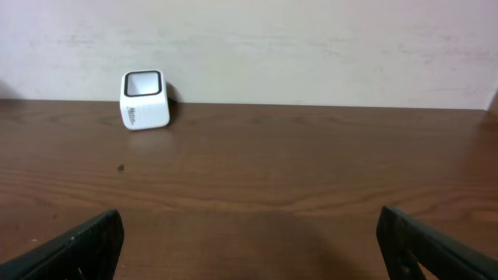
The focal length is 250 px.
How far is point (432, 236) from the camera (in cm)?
7.0
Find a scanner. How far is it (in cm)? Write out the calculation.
Position in the image: (144, 99)
Endpoints: (120, 102), (166, 97)
Size in the image = √((166 - 120)² + (102 - 97)²) = 46 px
True size ≈ 8.4 cm
Depth = focal length · true size / size in the image = 250 · 8.4 / 46 = 45.7 cm
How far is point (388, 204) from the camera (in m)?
0.32
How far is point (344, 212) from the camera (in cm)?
31.3
